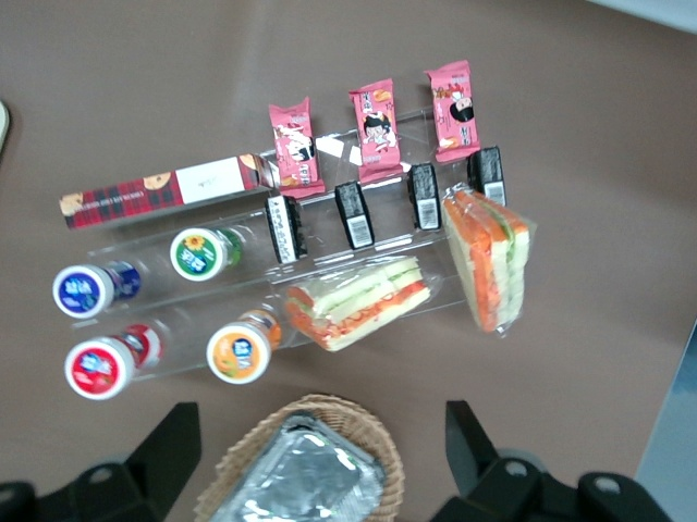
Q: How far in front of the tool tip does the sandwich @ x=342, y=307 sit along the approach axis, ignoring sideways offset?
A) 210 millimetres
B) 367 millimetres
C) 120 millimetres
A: A
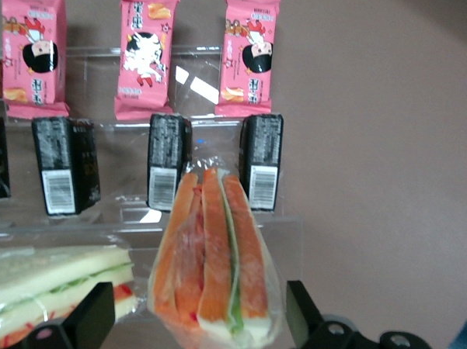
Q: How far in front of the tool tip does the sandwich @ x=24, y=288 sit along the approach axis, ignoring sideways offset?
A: 12 millimetres
